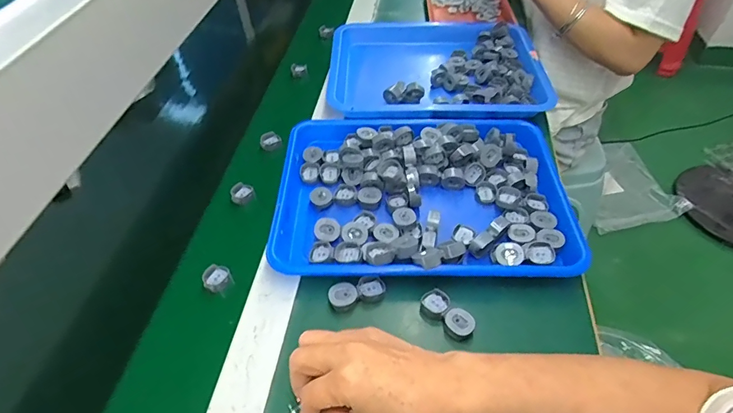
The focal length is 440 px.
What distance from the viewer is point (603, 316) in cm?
131.8

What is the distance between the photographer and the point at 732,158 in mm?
1547

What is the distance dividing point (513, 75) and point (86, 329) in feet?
2.84

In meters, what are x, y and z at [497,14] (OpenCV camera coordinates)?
(0.249, -0.365, 0.832)

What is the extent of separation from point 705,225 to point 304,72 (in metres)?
1.35

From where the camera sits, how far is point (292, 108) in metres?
0.69

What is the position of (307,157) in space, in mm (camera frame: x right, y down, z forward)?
(-76, -64, 568)

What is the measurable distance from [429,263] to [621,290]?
1149mm

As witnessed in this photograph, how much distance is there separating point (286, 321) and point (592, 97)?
0.69m

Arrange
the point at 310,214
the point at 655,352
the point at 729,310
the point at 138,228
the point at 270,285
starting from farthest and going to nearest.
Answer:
the point at 729,310 → the point at 138,228 → the point at 655,352 → the point at 310,214 → the point at 270,285

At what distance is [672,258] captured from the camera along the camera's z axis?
1.31m

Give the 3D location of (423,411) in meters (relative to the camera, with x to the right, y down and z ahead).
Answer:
(0.041, 0.147, 0.313)

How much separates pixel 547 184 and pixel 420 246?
0.18 metres

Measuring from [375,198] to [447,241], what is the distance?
0.323 feet

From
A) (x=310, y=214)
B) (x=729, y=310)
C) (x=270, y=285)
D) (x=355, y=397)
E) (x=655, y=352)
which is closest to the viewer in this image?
(x=355, y=397)

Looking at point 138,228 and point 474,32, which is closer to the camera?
point 474,32

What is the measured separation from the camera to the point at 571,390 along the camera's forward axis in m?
0.33

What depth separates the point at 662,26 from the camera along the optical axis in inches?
24.67

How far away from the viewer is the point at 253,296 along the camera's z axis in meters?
0.45

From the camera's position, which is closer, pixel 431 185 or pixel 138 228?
pixel 431 185

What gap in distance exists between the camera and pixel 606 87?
76.3 cm

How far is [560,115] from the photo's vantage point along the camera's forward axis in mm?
829
